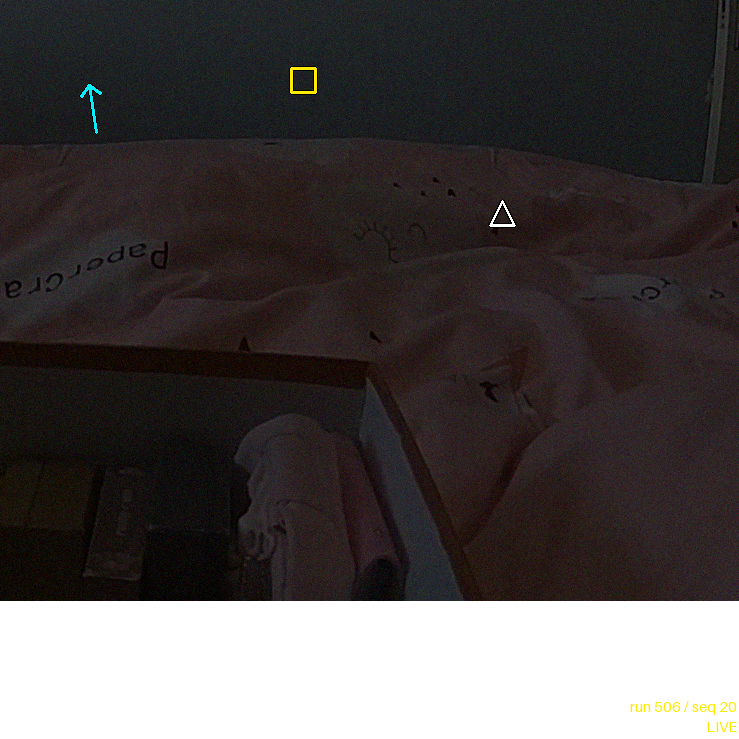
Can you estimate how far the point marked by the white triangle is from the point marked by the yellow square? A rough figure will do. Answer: about 1.11 m
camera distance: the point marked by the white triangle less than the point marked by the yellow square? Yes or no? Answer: yes
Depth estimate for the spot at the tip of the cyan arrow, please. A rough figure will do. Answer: about 1.91 m
